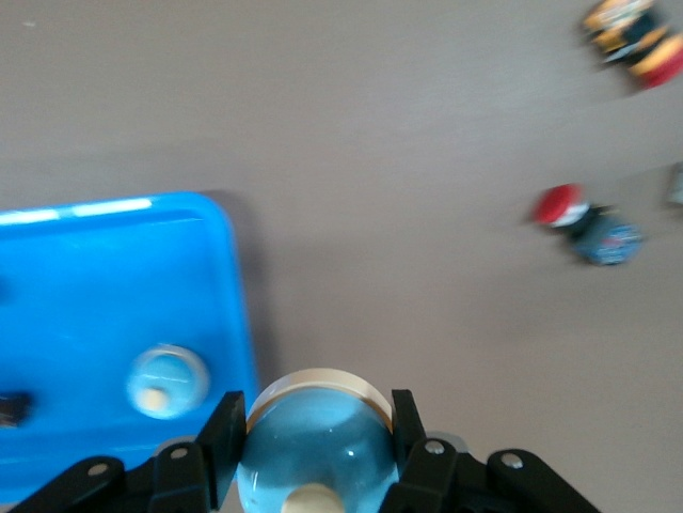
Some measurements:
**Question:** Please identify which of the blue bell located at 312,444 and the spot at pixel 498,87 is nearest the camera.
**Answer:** The blue bell located at 312,444

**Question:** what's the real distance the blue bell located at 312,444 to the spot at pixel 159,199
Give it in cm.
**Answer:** 26 centimeters

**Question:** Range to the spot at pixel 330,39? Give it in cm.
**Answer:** 34 centimeters

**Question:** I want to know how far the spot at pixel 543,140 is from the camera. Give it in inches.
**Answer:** 14 inches

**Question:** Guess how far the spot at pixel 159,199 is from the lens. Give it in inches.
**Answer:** 13 inches

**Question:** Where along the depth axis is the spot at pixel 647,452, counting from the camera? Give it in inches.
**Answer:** 16 inches

